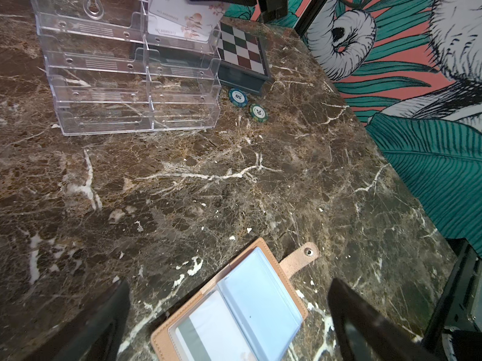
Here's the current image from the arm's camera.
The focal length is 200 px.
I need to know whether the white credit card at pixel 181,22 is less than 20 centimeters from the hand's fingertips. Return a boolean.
false
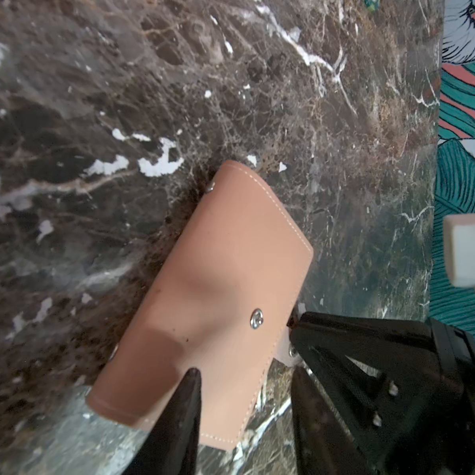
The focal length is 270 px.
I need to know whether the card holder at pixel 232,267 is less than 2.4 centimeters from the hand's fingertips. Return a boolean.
false
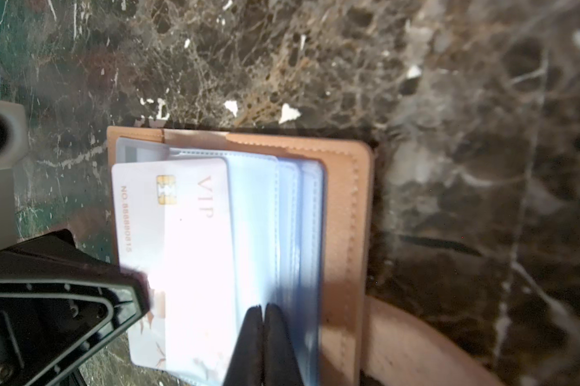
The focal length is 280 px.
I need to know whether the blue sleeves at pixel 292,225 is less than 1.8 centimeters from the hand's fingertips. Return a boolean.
false
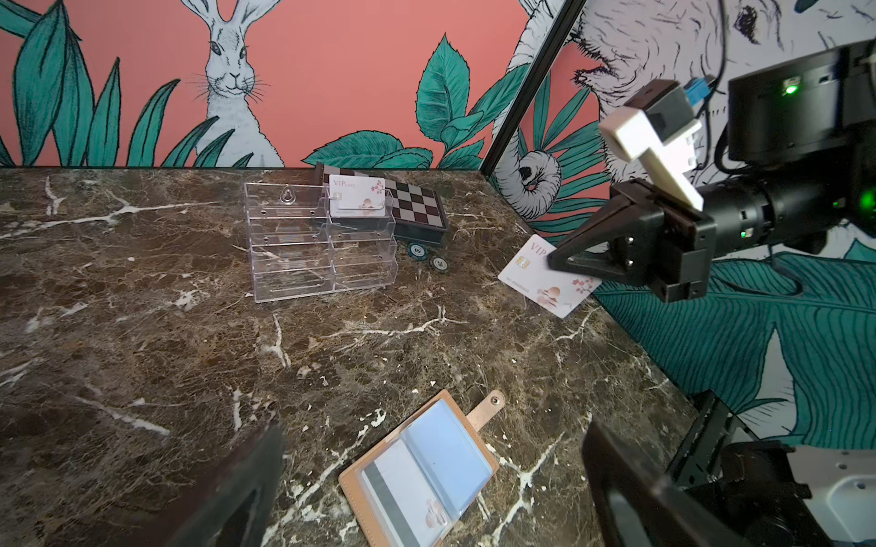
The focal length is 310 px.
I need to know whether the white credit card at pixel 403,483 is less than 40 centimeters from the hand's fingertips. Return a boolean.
true
